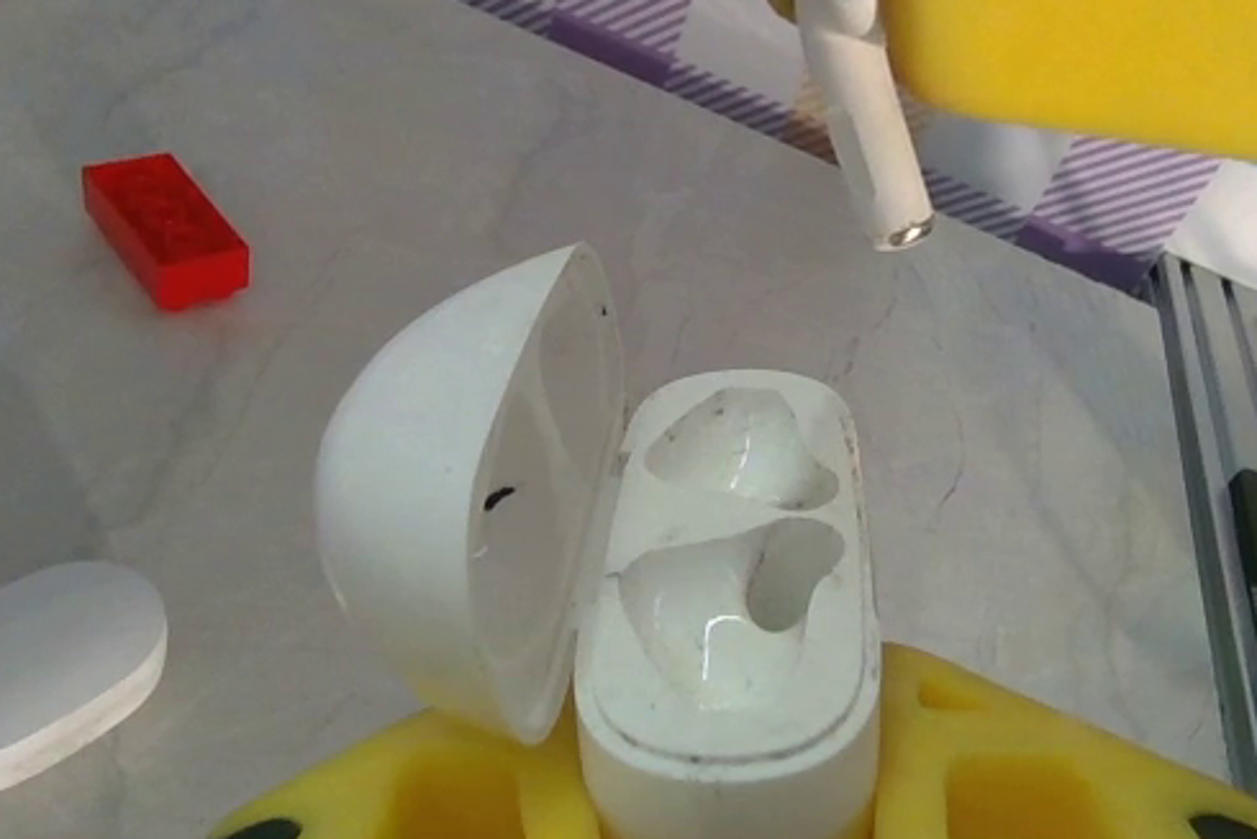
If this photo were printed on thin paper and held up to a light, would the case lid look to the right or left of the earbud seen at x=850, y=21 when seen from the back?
right

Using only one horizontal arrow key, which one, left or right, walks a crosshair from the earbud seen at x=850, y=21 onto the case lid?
left

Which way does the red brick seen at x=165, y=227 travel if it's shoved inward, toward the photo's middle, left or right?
right

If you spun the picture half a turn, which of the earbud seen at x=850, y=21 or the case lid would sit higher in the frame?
the case lid

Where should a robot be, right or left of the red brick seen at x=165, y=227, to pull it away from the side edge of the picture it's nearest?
right

